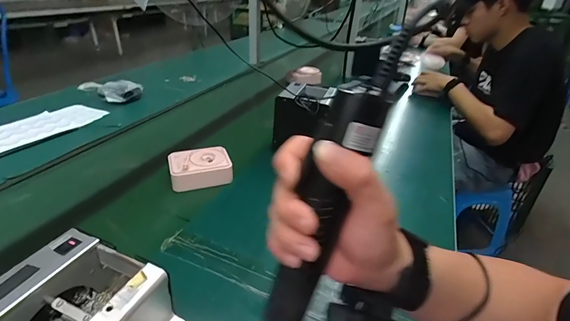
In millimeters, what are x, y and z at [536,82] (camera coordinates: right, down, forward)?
(816, -254, 1072)

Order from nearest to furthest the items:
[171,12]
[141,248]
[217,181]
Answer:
[141,248]
[217,181]
[171,12]

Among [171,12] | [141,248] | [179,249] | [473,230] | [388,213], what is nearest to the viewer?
[388,213]

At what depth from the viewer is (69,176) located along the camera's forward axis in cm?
68.5

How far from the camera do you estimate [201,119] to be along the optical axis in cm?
127.9

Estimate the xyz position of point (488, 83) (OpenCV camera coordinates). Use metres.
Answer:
(0.750, -0.282, 1.215)

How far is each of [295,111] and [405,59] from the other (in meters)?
1.19

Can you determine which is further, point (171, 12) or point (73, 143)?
point (171, 12)

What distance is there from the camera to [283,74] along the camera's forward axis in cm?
149.4

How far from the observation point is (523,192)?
1579mm

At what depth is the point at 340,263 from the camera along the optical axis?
24.6cm

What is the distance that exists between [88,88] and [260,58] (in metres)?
0.73

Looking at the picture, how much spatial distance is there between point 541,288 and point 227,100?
1.20m

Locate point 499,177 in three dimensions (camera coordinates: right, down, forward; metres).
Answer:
(0.791, 0.061, 1.219)

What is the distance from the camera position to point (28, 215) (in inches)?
24.94

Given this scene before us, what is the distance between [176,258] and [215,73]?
4.057ft

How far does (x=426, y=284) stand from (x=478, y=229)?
5.327 ft

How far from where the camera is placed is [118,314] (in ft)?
0.89

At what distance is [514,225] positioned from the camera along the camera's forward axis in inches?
68.77

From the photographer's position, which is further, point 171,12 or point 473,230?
point 171,12

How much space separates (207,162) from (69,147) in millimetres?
371

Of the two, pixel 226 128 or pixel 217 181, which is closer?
pixel 217 181

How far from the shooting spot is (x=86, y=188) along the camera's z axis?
27.84 inches
